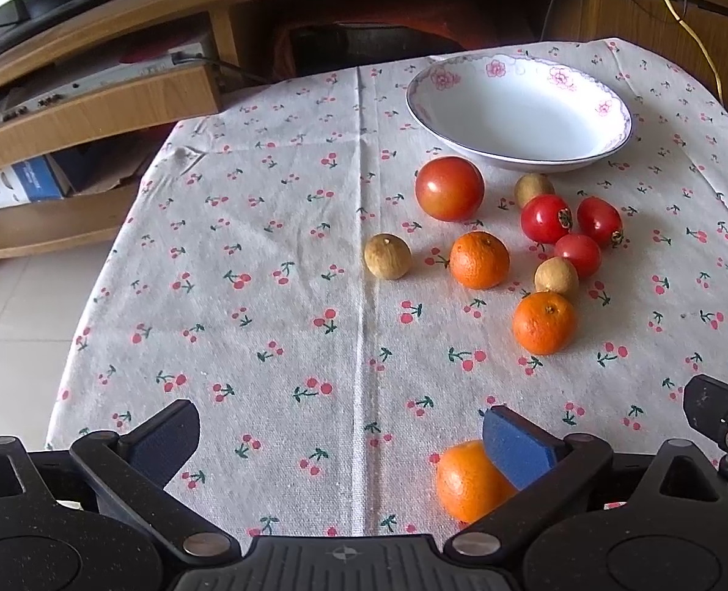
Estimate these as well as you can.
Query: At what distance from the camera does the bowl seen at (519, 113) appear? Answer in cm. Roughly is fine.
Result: 36 cm
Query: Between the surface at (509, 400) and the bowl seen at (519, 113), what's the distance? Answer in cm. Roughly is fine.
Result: 27 cm
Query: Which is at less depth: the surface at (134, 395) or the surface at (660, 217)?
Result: the surface at (134, 395)
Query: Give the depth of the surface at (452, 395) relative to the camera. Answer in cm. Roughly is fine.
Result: 22 cm
